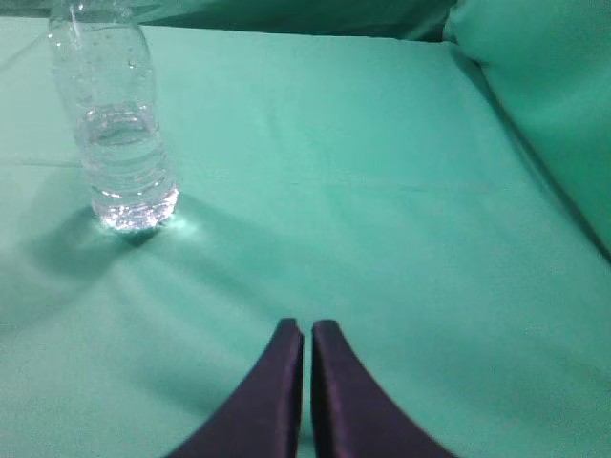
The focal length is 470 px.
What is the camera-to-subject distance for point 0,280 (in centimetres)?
29.5

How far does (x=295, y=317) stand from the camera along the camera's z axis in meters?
0.280

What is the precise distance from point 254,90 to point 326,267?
0.888 feet

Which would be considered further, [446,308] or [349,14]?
[349,14]

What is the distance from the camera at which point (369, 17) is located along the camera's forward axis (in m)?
0.658

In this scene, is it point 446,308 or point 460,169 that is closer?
point 446,308

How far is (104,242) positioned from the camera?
0.323m

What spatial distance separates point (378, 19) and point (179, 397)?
0.579 meters

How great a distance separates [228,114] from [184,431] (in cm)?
31.3

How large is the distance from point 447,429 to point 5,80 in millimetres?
532

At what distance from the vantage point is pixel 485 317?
0.283 metres

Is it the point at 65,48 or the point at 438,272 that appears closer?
the point at 65,48

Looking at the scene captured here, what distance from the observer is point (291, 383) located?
0.086 meters

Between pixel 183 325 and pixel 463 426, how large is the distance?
15.9cm

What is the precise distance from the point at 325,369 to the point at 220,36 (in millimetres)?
608

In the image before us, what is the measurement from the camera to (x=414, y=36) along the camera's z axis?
2.199ft

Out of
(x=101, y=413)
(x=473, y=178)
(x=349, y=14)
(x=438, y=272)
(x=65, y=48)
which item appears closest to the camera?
(x=101, y=413)

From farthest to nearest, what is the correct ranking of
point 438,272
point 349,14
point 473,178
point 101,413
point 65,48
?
1. point 349,14
2. point 473,178
3. point 438,272
4. point 65,48
5. point 101,413

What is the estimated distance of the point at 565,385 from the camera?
9.83 inches

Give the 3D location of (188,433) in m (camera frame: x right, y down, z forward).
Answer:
(-0.057, 0.106, 0.226)

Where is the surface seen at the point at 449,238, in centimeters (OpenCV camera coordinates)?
(10.2, 1.9, 33.6)

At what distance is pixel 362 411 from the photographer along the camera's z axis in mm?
76

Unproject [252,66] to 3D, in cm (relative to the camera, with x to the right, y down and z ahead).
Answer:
(-6.5, -17.2, 55.5)
